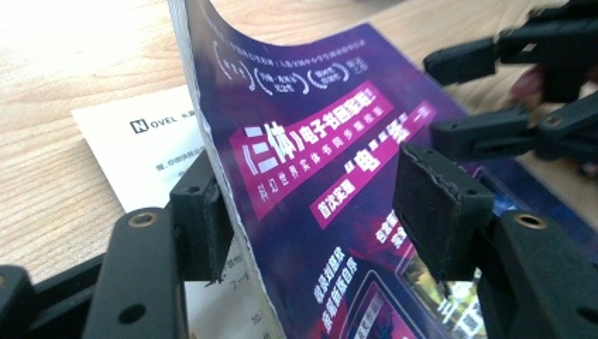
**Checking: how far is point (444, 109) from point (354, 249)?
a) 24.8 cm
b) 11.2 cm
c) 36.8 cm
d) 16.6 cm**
b) 11.2 cm

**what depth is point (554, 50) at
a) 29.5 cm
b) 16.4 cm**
b) 16.4 cm

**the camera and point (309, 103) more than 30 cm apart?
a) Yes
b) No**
b) No

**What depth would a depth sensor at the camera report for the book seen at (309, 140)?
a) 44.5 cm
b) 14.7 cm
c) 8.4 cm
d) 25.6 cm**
b) 14.7 cm

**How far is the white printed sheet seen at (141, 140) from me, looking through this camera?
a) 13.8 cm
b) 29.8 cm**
a) 13.8 cm

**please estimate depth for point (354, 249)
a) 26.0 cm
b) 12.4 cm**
b) 12.4 cm

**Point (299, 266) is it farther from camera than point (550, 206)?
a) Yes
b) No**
b) No

